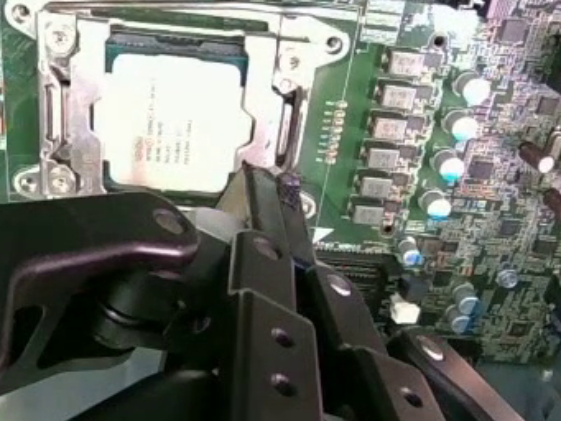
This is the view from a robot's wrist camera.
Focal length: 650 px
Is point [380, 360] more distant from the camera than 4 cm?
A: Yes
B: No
A
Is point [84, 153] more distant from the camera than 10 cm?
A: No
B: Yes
B
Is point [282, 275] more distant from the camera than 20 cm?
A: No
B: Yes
A
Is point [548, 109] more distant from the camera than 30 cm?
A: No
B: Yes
A
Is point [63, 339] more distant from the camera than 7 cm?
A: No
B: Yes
B
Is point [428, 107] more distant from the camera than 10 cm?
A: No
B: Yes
B
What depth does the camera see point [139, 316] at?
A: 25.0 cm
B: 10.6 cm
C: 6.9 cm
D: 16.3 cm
B
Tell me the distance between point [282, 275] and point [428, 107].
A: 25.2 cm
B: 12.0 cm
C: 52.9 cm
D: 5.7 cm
B
